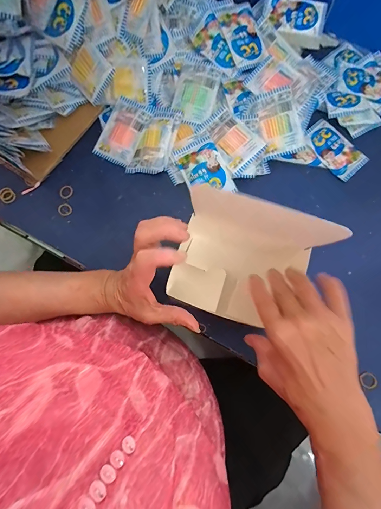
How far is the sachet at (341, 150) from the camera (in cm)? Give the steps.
Edges: (309, 129), (357, 172)
Real span ≈ 10.6 cm
Apparent span = √((357 - 309)² + (172 - 129)²) = 64 px
Focal length ≈ 270 px
Depth = focal length · real span / apparent span = 270 · 10.6 / 64 = 44.7 cm
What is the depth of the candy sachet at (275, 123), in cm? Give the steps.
Edges: (267, 92), (287, 153)
Real span ≈ 10.0 cm
Apparent span = √((287 - 267)² + (153 - 92)²) = 64 px
Depth = focal length · real span / apparent span = 270 · 10.0 / 64 = 42.2 cm
